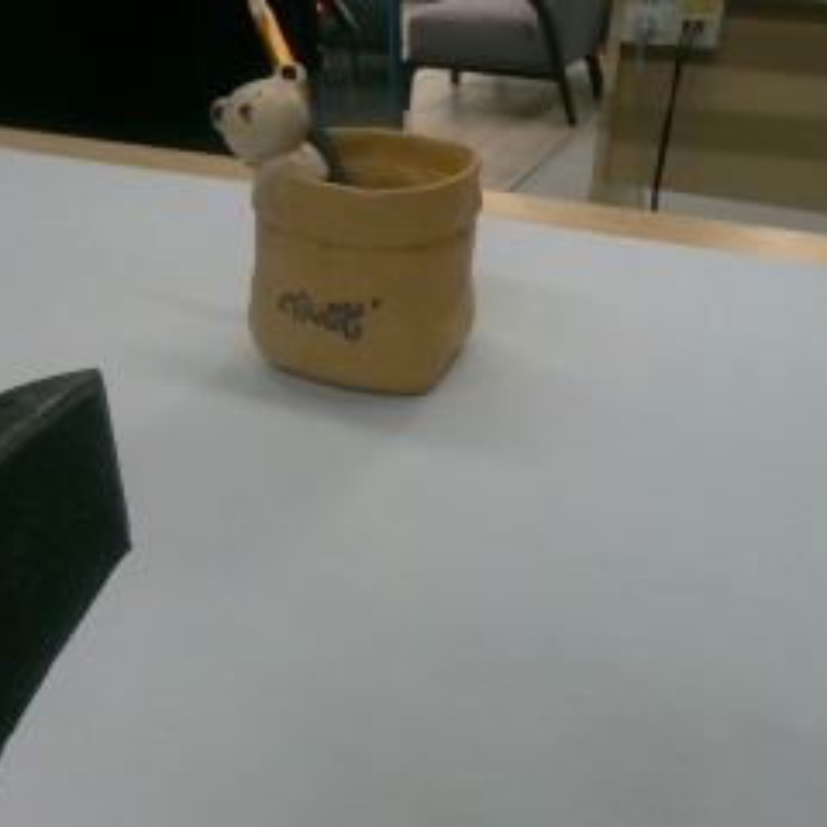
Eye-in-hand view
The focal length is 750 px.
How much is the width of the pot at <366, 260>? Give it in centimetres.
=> 7.4 centimetres
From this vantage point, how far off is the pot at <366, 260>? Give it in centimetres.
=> 24.1 centimetres
